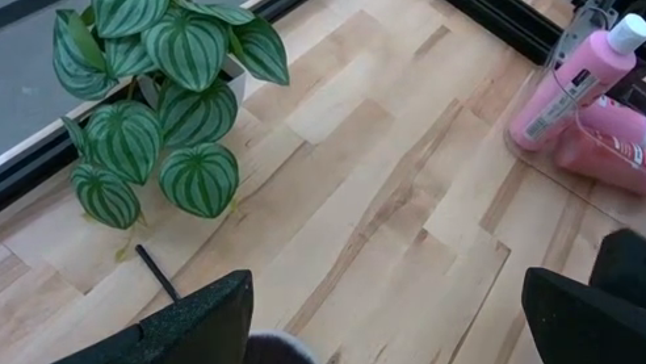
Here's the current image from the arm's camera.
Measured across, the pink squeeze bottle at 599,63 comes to 5 centimeters.
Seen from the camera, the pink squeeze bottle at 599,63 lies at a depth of 38 centimeters.
